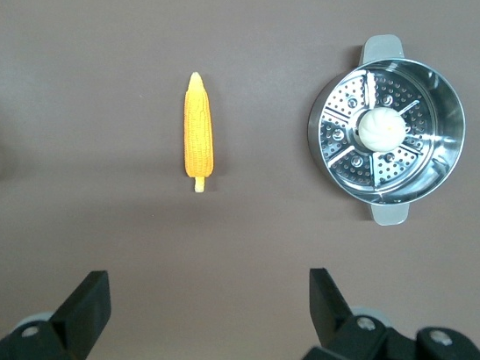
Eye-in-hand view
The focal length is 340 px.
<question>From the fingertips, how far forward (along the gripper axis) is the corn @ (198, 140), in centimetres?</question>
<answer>42.8cm.</answer>
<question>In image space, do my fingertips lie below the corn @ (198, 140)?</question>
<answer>Yes.</answer>
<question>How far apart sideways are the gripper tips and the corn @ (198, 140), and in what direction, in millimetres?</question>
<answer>Left by 44mm.</answer>
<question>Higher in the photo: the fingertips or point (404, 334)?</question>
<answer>The fingertips.</answer>
